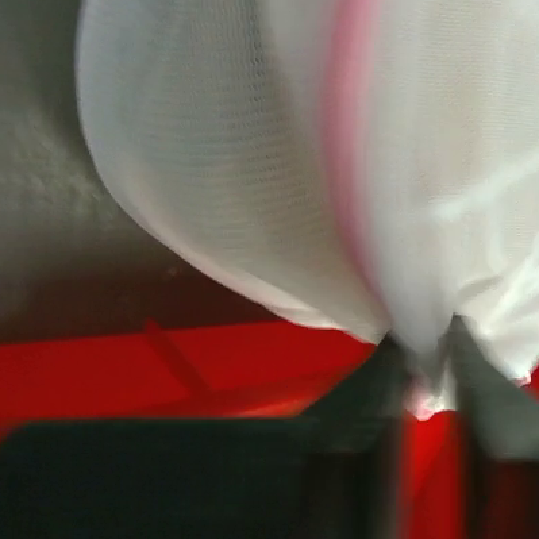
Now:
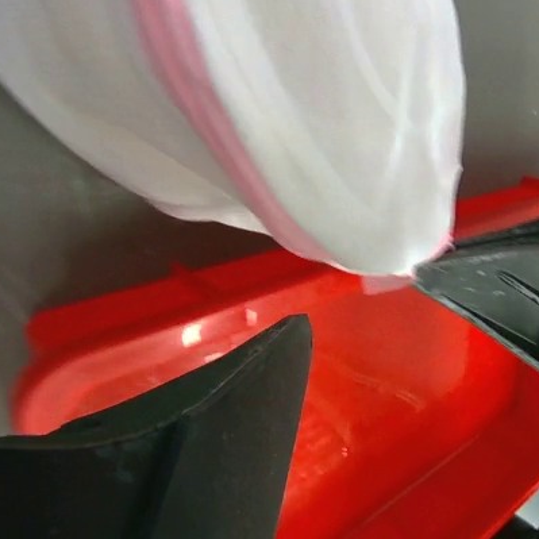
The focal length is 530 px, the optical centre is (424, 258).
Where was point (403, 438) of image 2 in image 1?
hidden
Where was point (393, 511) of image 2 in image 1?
out of view
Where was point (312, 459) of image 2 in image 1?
out of view
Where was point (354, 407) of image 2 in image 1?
hidden
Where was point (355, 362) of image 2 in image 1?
hidden
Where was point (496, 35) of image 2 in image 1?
hidden
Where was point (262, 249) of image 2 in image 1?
[244, 319]
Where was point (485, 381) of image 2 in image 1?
hidden
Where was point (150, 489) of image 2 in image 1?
on the gripper
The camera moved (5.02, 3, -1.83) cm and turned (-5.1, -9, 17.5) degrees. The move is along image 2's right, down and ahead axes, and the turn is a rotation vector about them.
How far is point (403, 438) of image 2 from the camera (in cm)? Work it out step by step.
Match in image 1: hidden, so can't triangulate
Depth ≈ 43.7 cm
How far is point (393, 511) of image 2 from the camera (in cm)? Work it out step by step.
Match in image 1: out of view, so can't triangulate
Depth ≈ 44.3 cm
